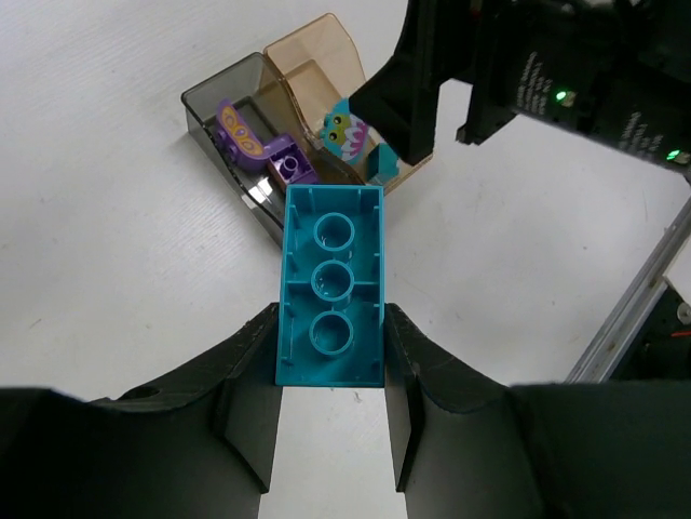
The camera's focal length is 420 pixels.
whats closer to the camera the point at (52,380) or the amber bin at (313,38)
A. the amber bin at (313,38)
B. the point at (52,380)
B
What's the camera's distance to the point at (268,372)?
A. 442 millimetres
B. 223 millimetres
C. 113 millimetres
C
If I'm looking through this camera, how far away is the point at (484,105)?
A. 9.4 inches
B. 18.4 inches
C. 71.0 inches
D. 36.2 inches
A
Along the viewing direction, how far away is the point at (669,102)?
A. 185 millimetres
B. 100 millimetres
A
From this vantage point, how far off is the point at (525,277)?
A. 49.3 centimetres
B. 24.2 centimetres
A
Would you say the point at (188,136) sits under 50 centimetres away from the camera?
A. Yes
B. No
A
